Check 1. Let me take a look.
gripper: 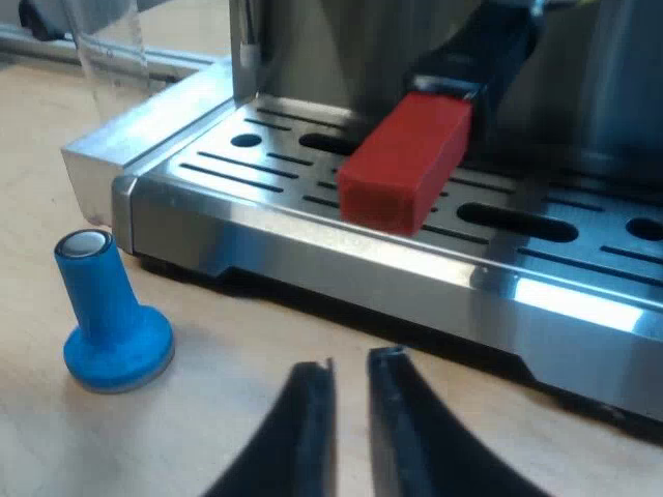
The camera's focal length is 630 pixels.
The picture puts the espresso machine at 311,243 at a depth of 29.9 centimeters.
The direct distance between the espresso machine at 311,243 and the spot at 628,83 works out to 17.7 centimeters.
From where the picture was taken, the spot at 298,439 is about 8.3 centimeters away.
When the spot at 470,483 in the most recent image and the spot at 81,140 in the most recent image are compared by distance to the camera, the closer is the spot at 470,483 in the most recent image.
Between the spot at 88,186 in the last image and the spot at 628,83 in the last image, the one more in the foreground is the spot at 628,83 in the last image.
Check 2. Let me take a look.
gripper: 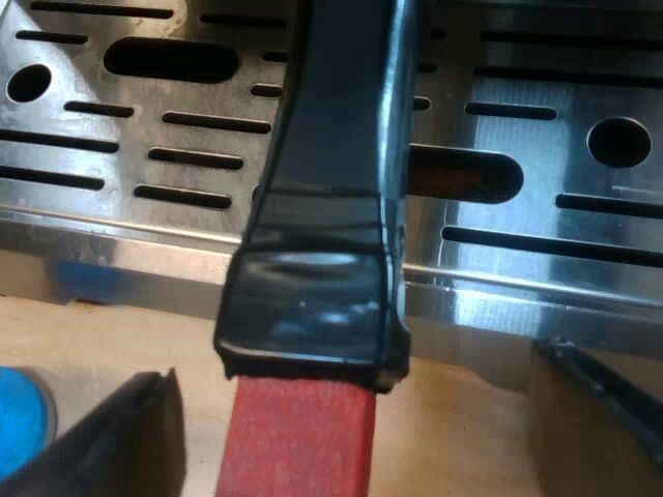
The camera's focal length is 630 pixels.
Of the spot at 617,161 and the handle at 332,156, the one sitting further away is the spot at 617,161.
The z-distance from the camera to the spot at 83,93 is 24.5 centimeters.
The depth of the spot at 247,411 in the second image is 8.7 centimeters.
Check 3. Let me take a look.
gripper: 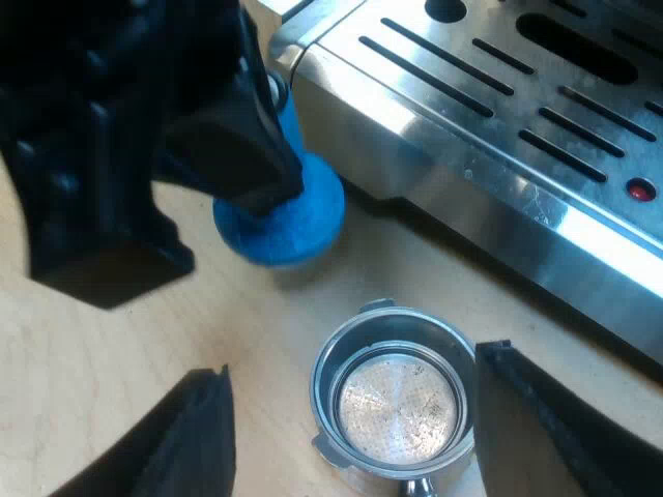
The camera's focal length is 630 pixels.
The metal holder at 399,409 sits 22.5 centimeters from the camera.
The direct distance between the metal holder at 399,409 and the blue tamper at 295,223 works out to 7.6 centimeters.
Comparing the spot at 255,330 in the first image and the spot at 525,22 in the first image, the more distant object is the spot at 255,330 in the first image.
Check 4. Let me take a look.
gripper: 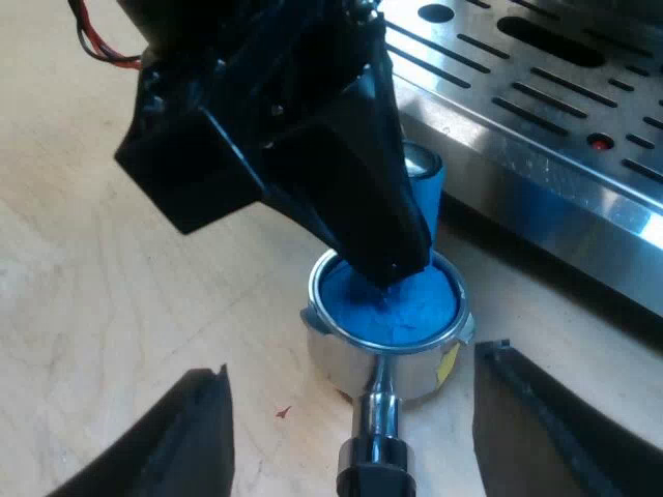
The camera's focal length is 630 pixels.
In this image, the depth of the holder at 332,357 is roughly 21.8 centimeters.
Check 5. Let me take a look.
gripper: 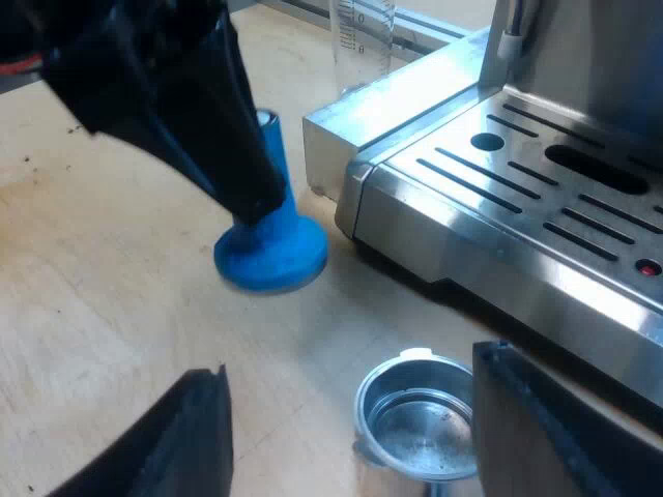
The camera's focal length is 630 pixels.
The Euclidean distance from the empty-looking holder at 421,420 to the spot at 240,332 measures 11.1 centimeters.
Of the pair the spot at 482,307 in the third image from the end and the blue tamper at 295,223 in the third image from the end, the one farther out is the spot at 482,307 in the third image from the end.
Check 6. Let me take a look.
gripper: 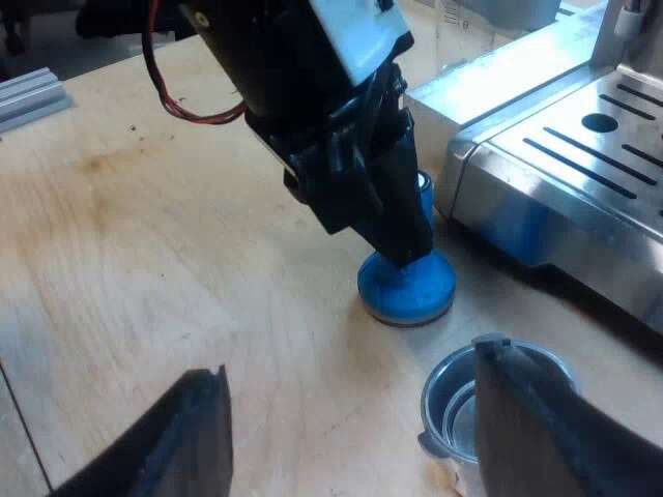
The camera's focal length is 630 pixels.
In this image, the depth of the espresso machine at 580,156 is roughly 31.6 centimeters.
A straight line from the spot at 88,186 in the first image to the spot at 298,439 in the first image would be 35.0 centimeters long.
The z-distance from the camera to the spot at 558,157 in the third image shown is 23.9 centimeters.
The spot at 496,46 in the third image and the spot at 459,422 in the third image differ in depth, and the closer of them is the spot at 459,422 in the third image.
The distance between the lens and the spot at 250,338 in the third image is 25.7 centimeters.
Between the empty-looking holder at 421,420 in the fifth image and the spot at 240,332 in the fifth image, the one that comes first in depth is the empty-looking holder at 421,420 in the fifth image.
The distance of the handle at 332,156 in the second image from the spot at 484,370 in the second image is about 13.4 centimeters.
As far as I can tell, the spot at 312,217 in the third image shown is 23.1 centimeters from the camera.
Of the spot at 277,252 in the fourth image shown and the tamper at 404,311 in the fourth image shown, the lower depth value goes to the tamper at 404,311 in the fourth image shown.
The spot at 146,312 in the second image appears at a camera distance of 26.9 centimeters.
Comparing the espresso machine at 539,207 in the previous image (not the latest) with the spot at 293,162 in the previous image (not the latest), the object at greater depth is the spot at 293,162 in the previous image (not the latest).
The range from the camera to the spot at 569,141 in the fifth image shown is 35.0 centimeters.
